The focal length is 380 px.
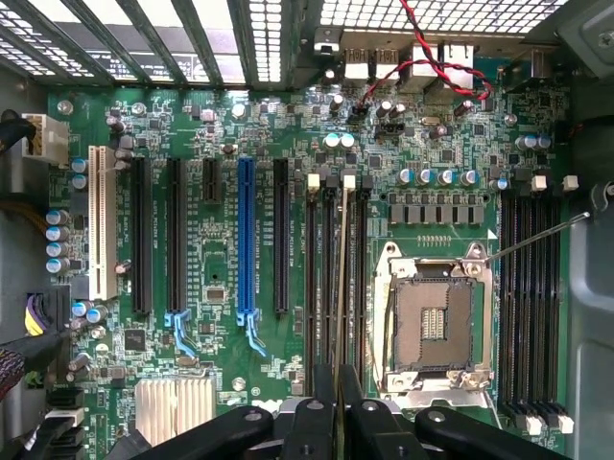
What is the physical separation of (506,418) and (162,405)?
21.6cm

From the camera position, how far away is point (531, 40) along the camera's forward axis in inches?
8.12

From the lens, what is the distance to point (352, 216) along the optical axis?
23.3cm

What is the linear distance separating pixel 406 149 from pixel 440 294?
0.094 m

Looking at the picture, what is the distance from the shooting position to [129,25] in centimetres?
15.8

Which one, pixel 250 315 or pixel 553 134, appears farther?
pixel 553 134

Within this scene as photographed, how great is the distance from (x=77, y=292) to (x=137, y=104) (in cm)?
11.6

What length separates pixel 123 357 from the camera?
0.225 meters

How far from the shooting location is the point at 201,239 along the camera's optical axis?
0.745 ft

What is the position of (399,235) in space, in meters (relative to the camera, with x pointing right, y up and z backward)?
(0.058, -0.001, -0.236)

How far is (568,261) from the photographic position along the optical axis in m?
0.243

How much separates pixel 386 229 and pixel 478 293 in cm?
7.3

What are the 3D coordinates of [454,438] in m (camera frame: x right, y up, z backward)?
(0.037, -0.051, -0.093)

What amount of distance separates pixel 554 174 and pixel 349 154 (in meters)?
0.135

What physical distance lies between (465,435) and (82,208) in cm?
22.2

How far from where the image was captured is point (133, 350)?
0.225m

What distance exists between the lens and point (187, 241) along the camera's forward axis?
227 millimetres

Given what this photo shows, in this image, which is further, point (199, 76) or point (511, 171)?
point (511, 171)

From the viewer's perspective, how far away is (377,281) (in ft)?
0.770

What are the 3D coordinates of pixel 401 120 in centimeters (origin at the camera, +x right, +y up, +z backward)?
(5.9, 7.1, -23.5)

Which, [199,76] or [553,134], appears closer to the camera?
[199,76]
